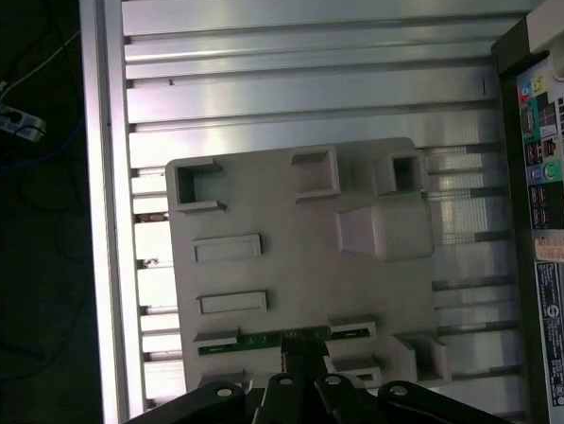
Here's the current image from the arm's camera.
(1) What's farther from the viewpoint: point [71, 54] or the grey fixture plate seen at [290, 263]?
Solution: point [71, 54]
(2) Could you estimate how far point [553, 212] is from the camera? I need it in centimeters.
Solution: 29.1
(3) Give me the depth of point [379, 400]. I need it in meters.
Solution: 0.113
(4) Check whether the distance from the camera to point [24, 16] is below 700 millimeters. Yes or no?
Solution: No
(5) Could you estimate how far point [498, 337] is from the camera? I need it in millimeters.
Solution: 328
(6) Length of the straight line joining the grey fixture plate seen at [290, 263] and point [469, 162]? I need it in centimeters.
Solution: 18.3
